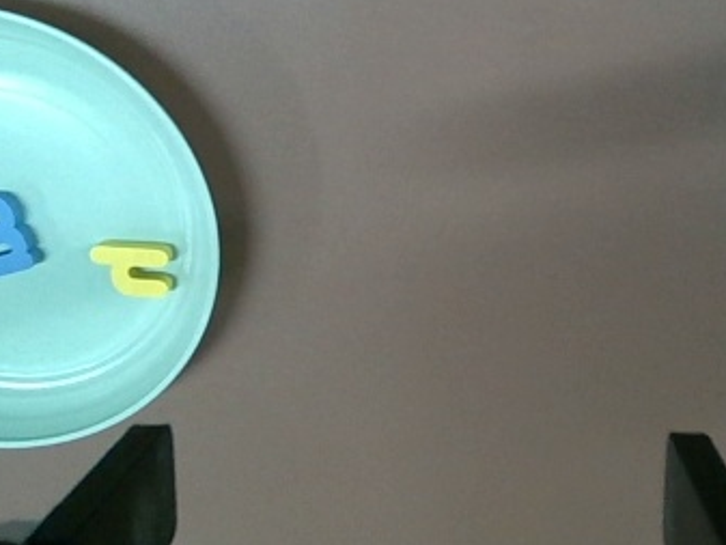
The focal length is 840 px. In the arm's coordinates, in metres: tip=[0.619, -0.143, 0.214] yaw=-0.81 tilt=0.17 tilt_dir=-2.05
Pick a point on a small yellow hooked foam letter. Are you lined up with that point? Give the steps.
Small yellow hooked foam letter: pixel (126, 257)
Where the gripper would land: (422, 174)
Error right in the image ≈ -0.131 m
Error up in the image ≈ -0.030 m
Image right, in the arm's axes = (cos(yaw), sin(yaw)) = (cos(-0.81), sin(-0.81)) = (0.689, -0.724)
Image up, in the arm's axes = (-sin(yaw), cos(yaw)) = (0.724, 0.689)
Move = error right × image right + error up × image up = -0.131 × (0.689, -0.724) + (-0.030) × (0.724, 0.689) = (-0.112, 0.074) m
New position = tip + move = (0.619, -0.143) + (-0.112, 0.074) = (0.507, -0.069) m
Length of the move = √((-0.112)² + 0.074²) = 0.134 m
Lined up (within 0.02 m)? 0.134 ≥ 0.02, so no
